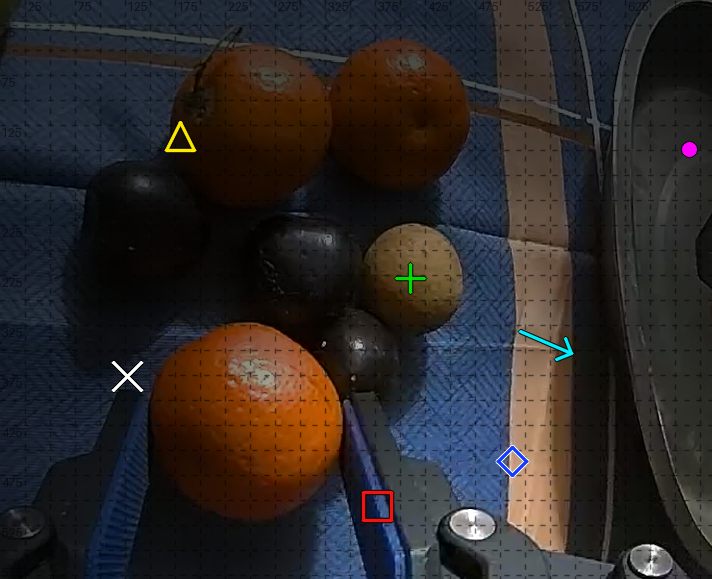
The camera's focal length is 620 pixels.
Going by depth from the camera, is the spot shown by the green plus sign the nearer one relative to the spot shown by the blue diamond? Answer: Yes.
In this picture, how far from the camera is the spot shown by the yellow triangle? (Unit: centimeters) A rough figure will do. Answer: Roughly 12 centimetres.
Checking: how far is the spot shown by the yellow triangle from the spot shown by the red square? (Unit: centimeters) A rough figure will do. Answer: Roughly 8 centimetres.
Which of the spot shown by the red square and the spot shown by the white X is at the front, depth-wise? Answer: The spot shown by the red square.
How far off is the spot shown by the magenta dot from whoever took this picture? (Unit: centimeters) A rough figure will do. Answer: Roughly 23 centimetres.
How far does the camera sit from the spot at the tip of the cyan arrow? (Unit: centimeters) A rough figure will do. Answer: Roughly 18 centimetres.
